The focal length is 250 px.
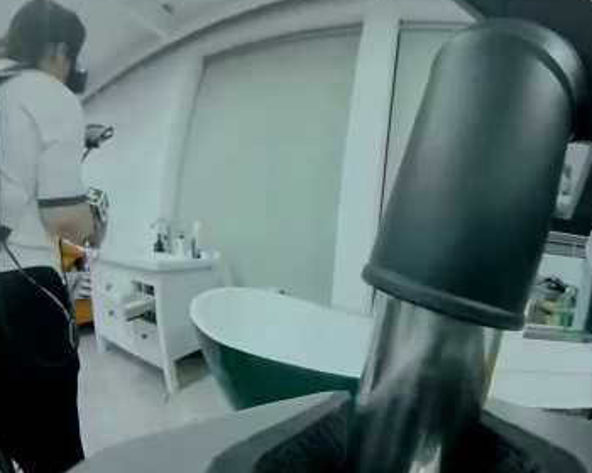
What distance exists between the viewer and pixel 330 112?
172.9 centimetres

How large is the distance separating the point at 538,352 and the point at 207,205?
8.458 ft

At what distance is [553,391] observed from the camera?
0.762 metres

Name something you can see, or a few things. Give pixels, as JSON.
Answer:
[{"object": "shiny metal wand", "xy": [413, 414]}]

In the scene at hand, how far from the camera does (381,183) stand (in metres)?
1.475

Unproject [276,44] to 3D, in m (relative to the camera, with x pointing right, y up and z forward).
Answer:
(-0.266, 1.605, 2.017)

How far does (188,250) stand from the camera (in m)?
1.880

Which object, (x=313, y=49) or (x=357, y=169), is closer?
(x=357, y=169)

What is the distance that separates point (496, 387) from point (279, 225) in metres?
1.722

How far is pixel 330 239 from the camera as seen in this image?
65.62 inches

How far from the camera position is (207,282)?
5.754ft

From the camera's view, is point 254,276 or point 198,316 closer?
point 198,316

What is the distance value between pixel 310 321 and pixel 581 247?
1.755 m

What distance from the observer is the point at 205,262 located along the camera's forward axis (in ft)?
5.669

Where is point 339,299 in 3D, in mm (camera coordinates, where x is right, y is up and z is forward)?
(237, -366, 1444)

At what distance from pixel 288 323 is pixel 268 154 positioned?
4.008 ft

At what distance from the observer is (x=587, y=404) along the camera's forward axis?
624mm

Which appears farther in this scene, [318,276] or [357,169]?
[318,276]
